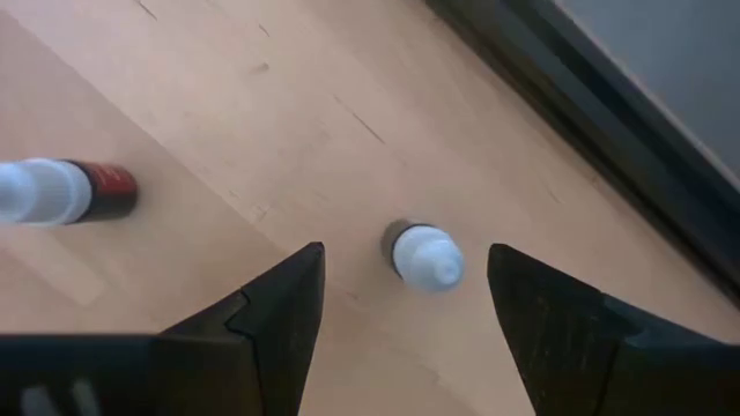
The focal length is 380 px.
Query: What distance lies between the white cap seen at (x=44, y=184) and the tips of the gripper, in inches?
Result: 3.8
